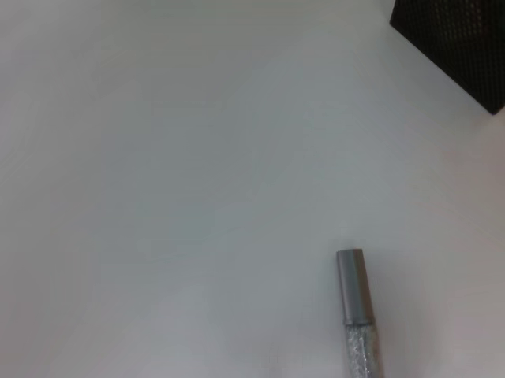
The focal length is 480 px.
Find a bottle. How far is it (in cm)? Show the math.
Pixel: (364, 354)
Endpoints: (344, 316), (372, 312)
Size in pixels = sqrt((372 - 344)^2 + (316 - 312)^2) = 28 px
Real size ≈ 1.2 cm
Distance from the camera = focal length * real size / size in pixels = 480 * 1.2 / 28 = 20.6 cm
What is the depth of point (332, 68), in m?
0.25
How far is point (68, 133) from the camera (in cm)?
25.1
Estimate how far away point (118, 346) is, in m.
0.22
